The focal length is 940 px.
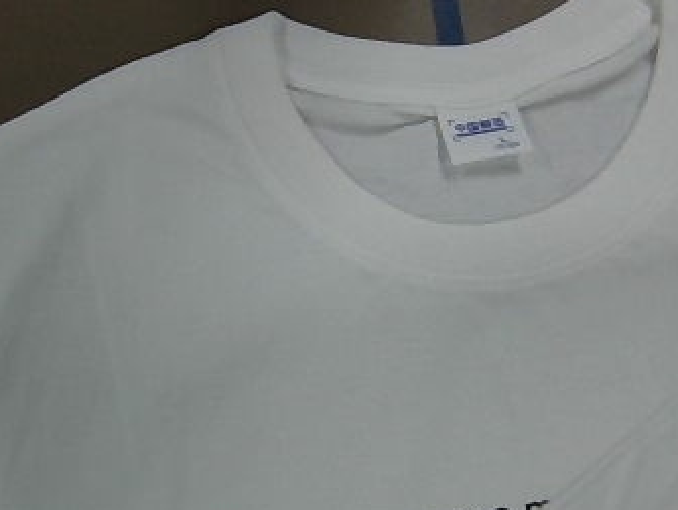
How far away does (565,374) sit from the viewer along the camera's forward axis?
334 millimetres

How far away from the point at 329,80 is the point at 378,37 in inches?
1.08

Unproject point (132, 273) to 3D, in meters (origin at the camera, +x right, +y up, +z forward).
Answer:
(-0.073, -0.006, 0.329)

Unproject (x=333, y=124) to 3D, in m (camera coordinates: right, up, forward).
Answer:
(-0.002, 0.049, 0.357)

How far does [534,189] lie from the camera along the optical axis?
1.170ft

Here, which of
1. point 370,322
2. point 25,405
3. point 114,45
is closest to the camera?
point 25,405

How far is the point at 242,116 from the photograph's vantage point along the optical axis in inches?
13.89

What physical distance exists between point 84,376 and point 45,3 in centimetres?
15.2

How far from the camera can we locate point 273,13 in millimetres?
368

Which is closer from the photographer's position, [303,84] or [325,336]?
[325,336]

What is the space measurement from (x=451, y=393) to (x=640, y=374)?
6.6 centimetres

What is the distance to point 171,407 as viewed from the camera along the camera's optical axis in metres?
0.32

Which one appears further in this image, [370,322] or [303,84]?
[303,84]

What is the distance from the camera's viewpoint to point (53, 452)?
1.003ft

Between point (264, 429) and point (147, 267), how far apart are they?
0.235 ft

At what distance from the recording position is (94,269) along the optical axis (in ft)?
1.08

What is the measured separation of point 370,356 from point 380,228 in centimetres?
4.8

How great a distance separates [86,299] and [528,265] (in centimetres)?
15.9

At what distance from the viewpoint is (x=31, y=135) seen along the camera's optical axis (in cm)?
34.2

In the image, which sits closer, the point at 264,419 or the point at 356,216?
the point at 264,419

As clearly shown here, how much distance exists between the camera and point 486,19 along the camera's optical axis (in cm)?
37.8

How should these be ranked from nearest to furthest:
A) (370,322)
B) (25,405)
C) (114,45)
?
(25,405)
(370,322)
(114,45)

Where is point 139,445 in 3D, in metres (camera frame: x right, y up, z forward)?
(-0.067, -0.064, 0.309)
